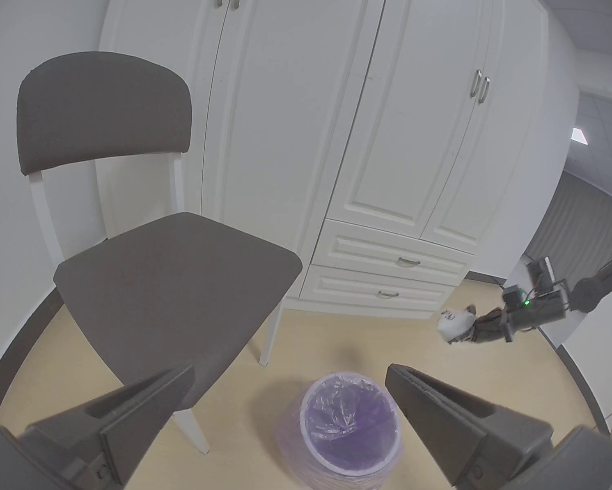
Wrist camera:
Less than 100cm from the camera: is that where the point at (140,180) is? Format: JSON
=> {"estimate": true}
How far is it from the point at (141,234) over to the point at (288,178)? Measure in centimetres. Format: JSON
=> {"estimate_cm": 42}
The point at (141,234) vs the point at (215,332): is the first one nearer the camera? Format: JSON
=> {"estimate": false}
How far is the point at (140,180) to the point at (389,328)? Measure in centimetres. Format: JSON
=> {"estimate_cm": 118}
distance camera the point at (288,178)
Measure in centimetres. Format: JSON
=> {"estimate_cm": 62}
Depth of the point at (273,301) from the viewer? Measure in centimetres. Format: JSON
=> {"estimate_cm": 33}
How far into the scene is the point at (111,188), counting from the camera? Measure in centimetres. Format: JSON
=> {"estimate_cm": 53}
